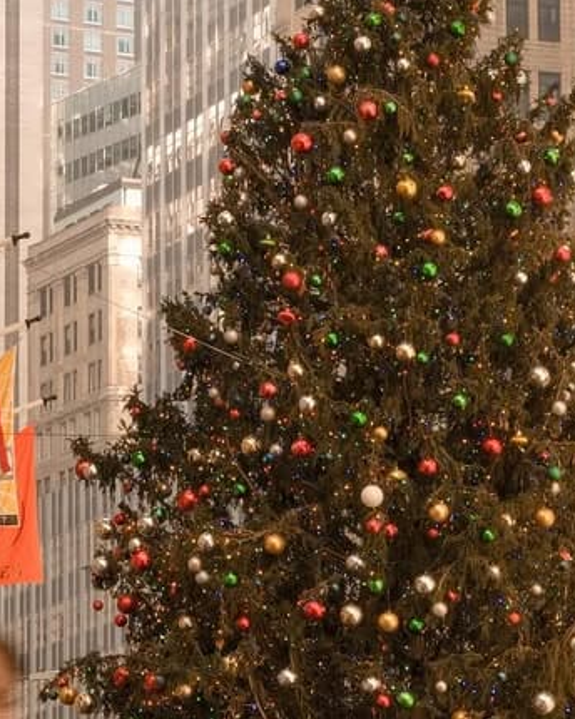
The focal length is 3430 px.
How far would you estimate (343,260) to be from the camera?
1162 inches

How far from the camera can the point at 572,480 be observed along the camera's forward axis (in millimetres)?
28809

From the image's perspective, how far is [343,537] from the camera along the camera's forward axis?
29.2 m

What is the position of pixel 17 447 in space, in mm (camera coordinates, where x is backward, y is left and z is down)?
(-38829, 3056, 994)

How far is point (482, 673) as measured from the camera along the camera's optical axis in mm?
28156

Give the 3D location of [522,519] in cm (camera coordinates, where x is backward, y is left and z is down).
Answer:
(-2849, -196, 133)

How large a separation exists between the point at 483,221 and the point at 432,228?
20.9 inches

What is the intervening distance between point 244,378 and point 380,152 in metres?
2.31

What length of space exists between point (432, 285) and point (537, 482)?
1.91 metres

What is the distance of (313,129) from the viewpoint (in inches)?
1177

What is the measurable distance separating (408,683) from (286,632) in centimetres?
115

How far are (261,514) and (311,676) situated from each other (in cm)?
147

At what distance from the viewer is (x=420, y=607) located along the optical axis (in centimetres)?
2836

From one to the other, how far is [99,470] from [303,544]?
2.02 meters

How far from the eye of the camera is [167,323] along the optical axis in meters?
30.0

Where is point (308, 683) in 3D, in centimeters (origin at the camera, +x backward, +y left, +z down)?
(-2852, -17, 270)

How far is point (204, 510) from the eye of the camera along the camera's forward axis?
28830mm

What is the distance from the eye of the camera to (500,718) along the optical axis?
92.2ft
